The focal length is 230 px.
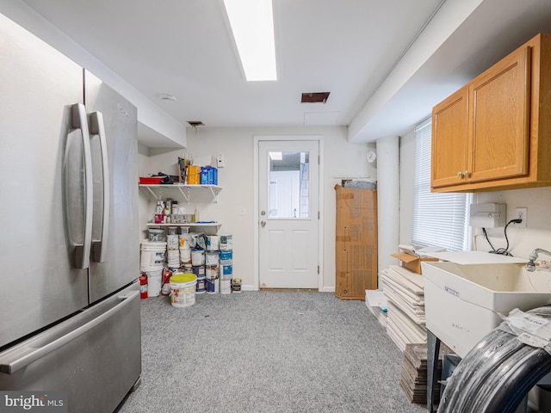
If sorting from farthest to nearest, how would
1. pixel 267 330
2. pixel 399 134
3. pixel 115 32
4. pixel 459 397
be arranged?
pixel 399 134
pixel 267 330
pixel 115 32
pixel 459 397

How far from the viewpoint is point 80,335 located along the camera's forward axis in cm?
108

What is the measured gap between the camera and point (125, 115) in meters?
1.40

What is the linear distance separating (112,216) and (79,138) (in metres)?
0.43

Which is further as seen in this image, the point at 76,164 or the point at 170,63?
the point at 170,63

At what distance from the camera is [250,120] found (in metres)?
3.14

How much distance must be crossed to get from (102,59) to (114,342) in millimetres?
2046

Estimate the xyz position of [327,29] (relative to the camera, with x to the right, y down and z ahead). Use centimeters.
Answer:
(34, -116, 152)

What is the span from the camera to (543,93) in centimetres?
101

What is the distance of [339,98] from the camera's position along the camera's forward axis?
8.17 ft

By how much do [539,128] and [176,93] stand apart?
2.69 m

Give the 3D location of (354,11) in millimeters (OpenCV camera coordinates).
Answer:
(467, -1156, 1375)

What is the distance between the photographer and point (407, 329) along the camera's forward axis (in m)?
1.94

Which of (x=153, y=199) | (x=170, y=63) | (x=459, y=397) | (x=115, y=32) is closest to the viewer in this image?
(x=459, y=397)

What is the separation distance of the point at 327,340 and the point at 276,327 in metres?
0.52

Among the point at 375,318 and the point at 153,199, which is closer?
the point at 375,318

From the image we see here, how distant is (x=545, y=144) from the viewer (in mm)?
1016

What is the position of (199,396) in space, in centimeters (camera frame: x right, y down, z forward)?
(-50, 125, 153)

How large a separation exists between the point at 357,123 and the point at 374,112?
57cm

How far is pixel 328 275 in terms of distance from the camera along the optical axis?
339 cm

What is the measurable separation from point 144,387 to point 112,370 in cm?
45

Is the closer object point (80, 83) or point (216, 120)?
point (80, 83)

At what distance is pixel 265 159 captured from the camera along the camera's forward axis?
3.41 meters
